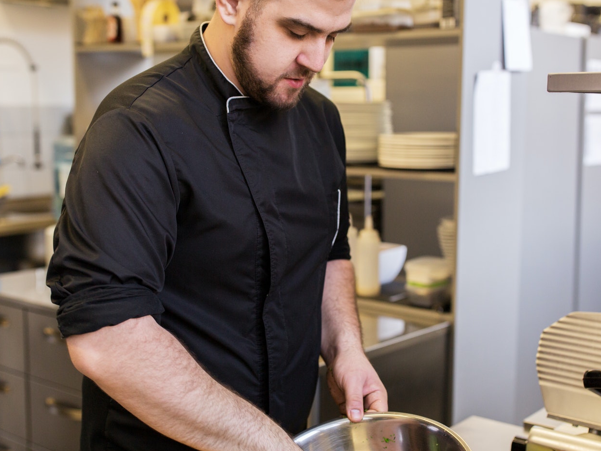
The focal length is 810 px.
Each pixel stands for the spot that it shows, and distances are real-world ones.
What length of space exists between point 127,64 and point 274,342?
2369mm

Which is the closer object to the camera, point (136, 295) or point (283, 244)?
point (136, 295)

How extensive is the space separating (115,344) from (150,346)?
50mm

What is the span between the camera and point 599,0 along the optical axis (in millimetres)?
5736

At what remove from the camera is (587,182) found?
12.3 ft

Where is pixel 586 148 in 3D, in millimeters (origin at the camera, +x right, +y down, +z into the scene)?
(1329, -358, 3713)

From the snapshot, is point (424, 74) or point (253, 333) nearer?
point (253, 333)

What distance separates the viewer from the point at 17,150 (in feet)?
16.3

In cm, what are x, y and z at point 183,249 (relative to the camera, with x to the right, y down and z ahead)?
(-19, 4, 130)

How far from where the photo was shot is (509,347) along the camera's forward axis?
2721 mm

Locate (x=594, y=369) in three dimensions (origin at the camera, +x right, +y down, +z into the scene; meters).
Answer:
(0.54, 0.27, 1.47)

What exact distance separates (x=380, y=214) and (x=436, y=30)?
1.23 metres

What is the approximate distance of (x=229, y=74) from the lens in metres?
1.36

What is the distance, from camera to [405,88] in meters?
3.18

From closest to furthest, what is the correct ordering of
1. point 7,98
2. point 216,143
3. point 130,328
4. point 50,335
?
point 130,328 < point 216,143 < point 50,335 < point 7,98

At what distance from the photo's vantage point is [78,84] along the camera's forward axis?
3.37 m

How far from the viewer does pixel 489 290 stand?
2578 millimetres

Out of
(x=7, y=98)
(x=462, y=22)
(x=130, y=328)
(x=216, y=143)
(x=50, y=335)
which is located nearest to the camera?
(x=130, y=328)

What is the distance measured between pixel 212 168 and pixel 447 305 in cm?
142

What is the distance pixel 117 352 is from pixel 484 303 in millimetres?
1669

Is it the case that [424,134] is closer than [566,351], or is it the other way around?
[566,351]

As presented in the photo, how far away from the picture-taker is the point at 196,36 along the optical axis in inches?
55.5

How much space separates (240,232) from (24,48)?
164 inches
